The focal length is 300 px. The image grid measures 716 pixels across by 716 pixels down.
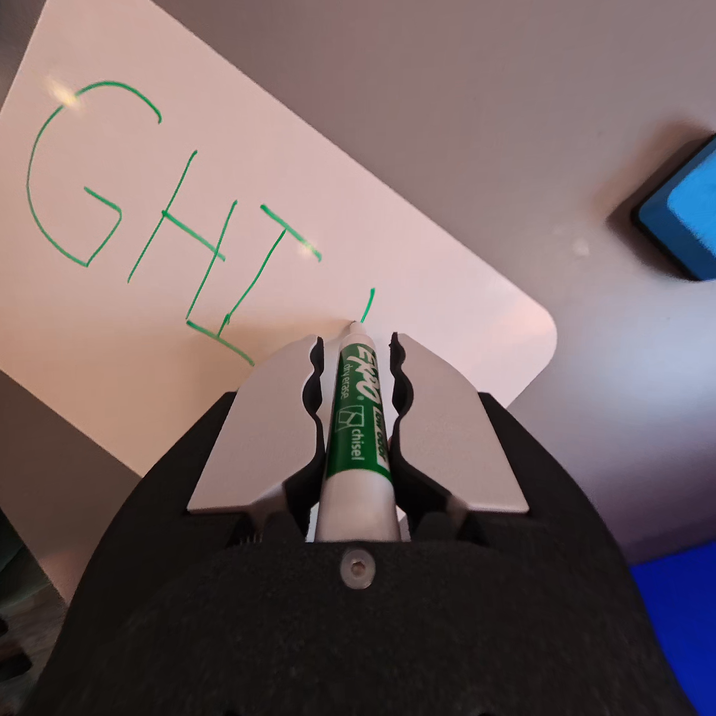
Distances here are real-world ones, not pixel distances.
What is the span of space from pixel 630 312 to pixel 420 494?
156 mm

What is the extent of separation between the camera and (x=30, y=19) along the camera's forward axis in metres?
0.161

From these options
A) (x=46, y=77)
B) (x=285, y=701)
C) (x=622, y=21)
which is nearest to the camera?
(x=285, y=701)

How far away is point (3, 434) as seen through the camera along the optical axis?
0.204 metres

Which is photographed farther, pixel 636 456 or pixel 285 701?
pixel 636 456

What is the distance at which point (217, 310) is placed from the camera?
173 mm

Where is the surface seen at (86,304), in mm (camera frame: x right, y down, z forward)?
(-164, -33, 182)

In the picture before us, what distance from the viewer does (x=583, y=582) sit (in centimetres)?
5.1

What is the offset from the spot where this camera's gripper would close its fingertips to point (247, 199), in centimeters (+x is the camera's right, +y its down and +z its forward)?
(-5.9, -7.7, 1.8)

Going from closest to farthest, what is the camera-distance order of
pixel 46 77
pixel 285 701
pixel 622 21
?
pixel 285 701 < pixel 622 21 < pixel 46 77

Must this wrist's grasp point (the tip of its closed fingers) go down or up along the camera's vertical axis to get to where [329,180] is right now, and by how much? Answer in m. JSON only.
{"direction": "up", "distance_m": 0.084}

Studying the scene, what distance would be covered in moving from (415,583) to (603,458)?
0.169m

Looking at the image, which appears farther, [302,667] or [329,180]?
[329,180]

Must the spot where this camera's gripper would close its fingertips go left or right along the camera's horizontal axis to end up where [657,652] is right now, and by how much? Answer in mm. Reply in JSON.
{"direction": "right", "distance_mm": 45}

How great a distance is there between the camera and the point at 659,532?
164 mm

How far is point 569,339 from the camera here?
0.508 ft

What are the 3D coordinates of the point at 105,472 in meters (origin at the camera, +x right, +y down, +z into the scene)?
(-0.168, 0.076, 0.199)

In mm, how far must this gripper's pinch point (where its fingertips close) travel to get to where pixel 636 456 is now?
161

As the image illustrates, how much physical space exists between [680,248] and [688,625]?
16.7cm

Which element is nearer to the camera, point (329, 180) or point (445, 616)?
point (445, 616)

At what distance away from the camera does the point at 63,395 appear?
7.62 inches

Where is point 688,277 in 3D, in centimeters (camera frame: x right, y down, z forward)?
(15.9, -3.9, 14.5)

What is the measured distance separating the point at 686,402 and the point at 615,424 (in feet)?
0.111

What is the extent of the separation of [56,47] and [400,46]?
0.184 metres

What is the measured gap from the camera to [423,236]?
15.5 cm

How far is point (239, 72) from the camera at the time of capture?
0.153m

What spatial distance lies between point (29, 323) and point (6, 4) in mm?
171
